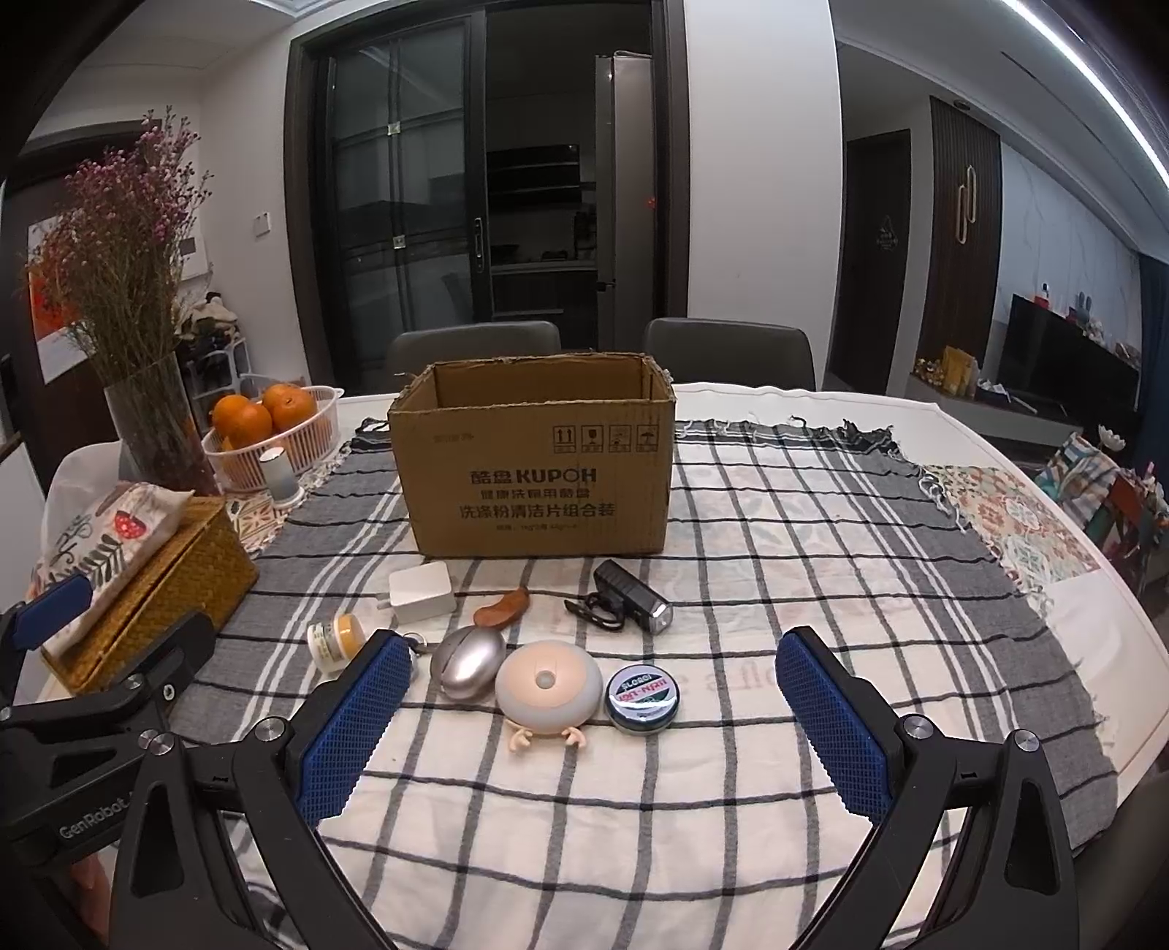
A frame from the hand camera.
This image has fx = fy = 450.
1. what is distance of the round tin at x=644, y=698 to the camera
Depth: 0.270 metres.
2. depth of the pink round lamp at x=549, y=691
It's roughly 0.262 metres from the lens.
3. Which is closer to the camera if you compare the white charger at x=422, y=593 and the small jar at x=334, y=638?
The small jar is closer to the camera.
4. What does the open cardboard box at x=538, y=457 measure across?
0.228 metres, roughly.
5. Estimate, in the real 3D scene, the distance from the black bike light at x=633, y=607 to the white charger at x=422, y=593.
Just about 0.171 metres.
